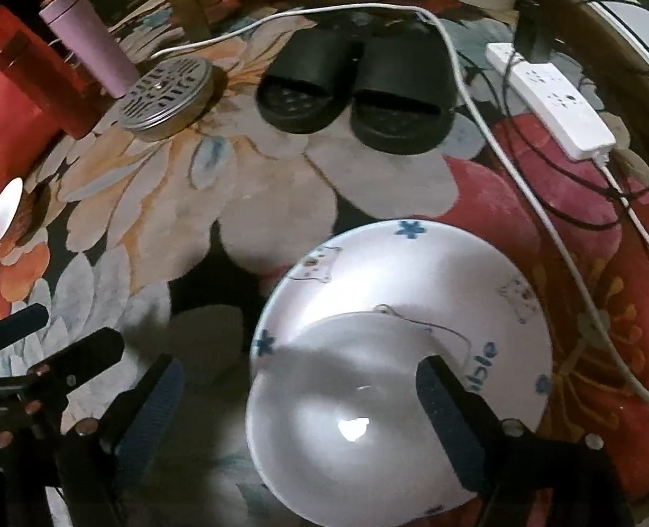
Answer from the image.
Query: How far off is the spot at pixel (282,0) from whoever took this picture?
Result: 436mm
Query: Depth to the spot at pixel (173,471), please.
Result: 217mm
Query: From where the camera is, is the spot at pixel (567,370) the more distant one compared to the spot at pixel (100,164)? Reply YES or NO.
Result: NO
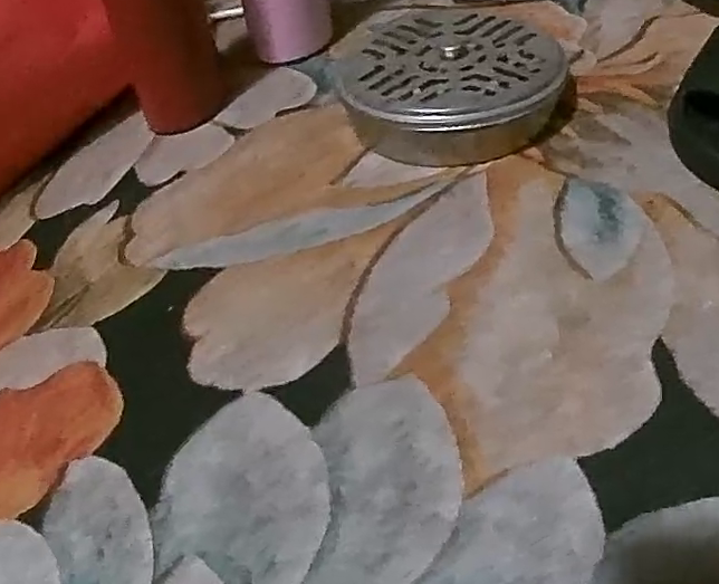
Query: How far off is the spot at pixel (696,486) from whoever took this picture?
Result: 248mm
Query: Depth to the spot at pixel (309,35), please.
Result: 485mm
Query: From where the camera is, is the spot at pixel (253,526) the more distant one compared to the spot at pixel (576,278)? Reply YES or NO.
Result: NO
